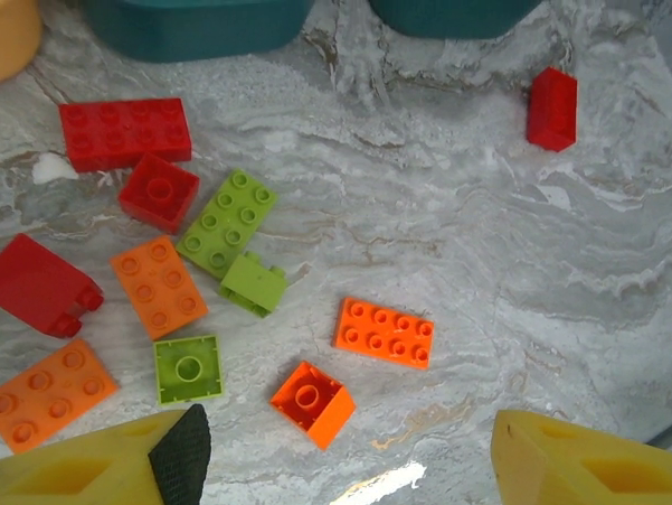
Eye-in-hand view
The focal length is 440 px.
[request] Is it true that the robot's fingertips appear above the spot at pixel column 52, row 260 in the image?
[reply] No
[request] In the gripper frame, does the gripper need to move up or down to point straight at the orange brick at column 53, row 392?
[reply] Down
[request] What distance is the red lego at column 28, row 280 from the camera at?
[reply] 19.8 centimetres
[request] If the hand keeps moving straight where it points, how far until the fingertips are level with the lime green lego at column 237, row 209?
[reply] 18.1 centimetres
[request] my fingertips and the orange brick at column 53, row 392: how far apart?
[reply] 17.6 centimetres
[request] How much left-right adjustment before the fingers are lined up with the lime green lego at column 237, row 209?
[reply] Left 6.5 centimetres
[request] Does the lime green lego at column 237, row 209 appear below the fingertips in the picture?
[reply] No
